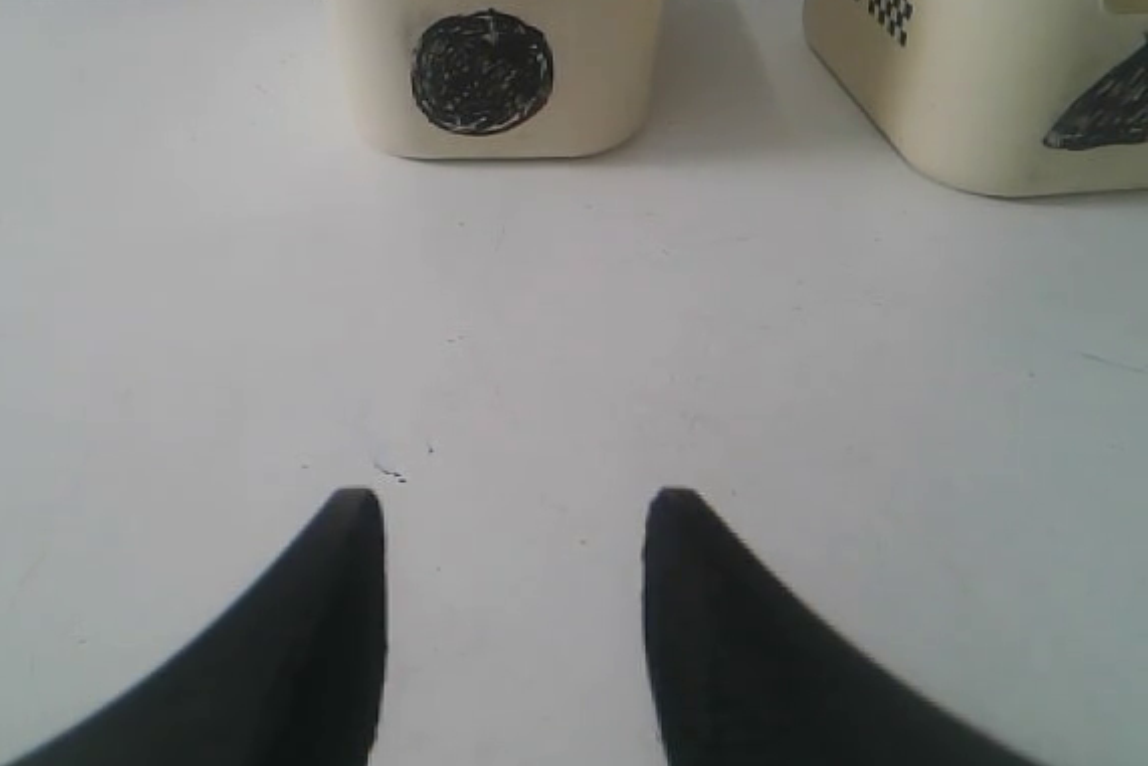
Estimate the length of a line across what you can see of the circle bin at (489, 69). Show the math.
Actual span ≈ 15.4 cm
Edges: (328, 8), (660, 8)
Span in the image = 660 − 328 = 332 px
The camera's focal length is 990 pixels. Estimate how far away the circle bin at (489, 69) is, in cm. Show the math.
Depth = focal length × actual span ÷ span in the image = 990 × 15.4 ÷ 332 = 45.9 cm
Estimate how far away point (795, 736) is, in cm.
6.9
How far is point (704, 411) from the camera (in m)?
0.355
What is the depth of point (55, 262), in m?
0.439
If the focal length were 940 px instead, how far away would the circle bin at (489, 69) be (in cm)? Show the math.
Depth = focal length × actual span ÷ span in the image = 940 × 15.4 ÷ 332 = 43.6 cm
